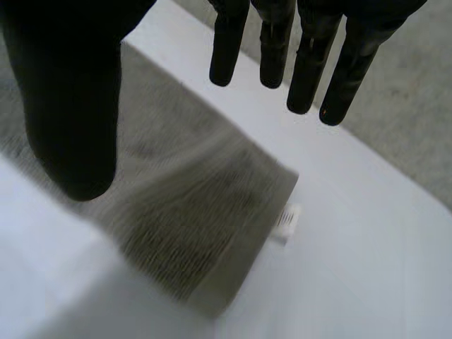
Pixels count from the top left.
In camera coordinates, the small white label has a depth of 36.4cm.
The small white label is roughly 2.7cm across.
